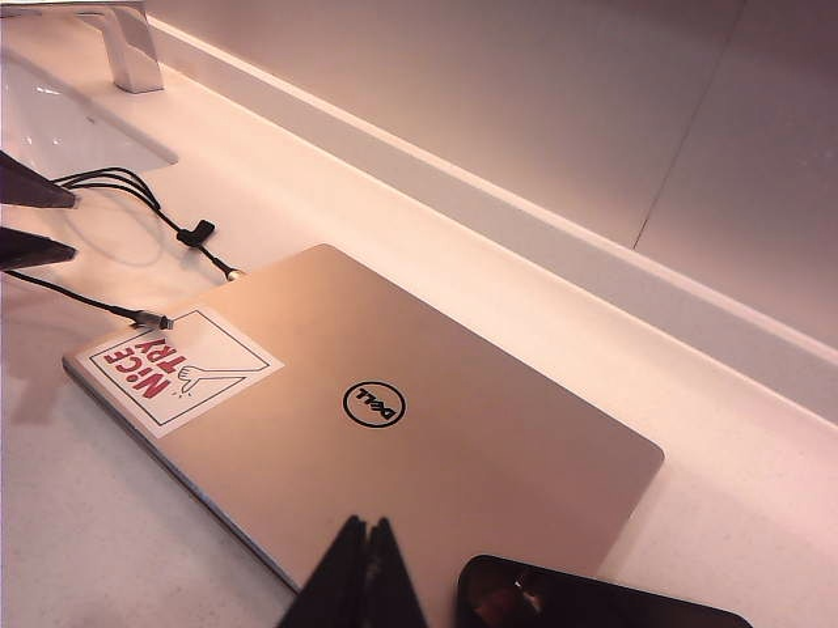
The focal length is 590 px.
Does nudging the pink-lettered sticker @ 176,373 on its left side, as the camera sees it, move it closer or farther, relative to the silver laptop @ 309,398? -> closer
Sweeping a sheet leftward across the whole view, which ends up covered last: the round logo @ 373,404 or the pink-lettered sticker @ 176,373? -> the pink-lettered sticker
